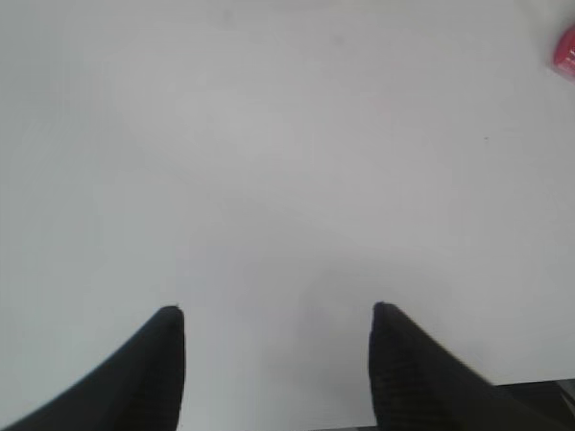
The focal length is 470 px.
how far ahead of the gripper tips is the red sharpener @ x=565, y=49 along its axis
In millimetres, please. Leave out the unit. 239
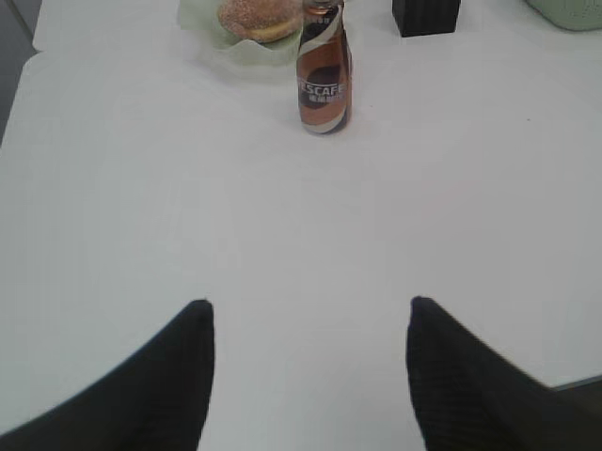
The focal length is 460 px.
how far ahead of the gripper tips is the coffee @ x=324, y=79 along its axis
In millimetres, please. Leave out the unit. 366
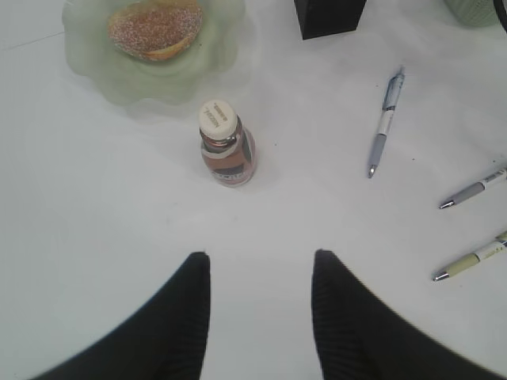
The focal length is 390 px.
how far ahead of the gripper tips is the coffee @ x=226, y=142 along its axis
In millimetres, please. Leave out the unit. 228
